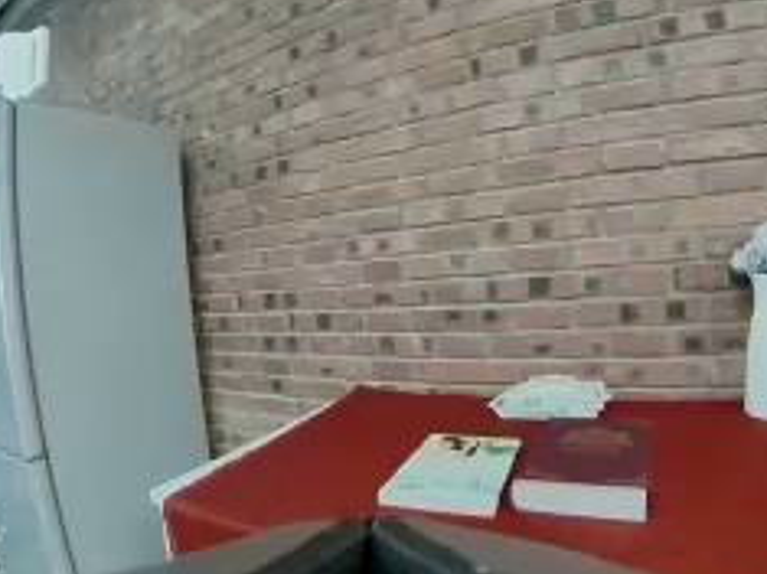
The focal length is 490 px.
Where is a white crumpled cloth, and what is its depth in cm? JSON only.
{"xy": [553, 399], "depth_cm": 81.7}
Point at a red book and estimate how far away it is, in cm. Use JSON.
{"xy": [589, 474], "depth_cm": 51.7}
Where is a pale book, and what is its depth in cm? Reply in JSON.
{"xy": [452, 474], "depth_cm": 63.5}
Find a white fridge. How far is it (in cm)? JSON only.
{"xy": [96, 337], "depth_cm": 111.1}
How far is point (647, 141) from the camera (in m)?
0.825
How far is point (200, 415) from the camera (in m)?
1.387
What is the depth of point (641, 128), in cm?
82.8
